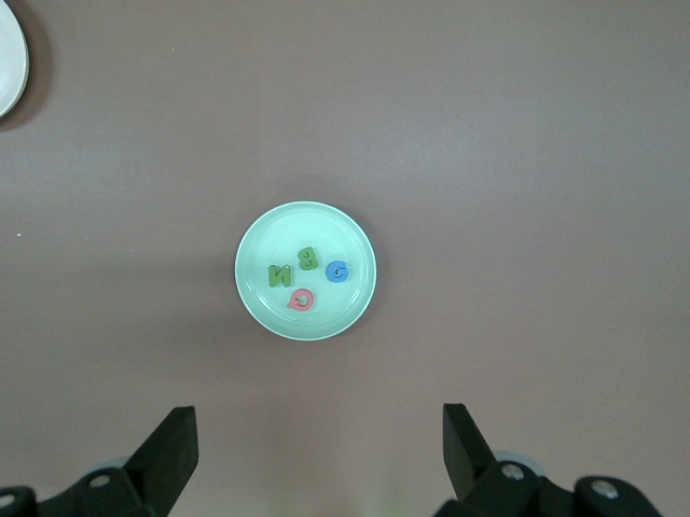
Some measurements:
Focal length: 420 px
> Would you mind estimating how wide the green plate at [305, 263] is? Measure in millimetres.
197 mm.
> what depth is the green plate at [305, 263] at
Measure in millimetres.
601 mm.
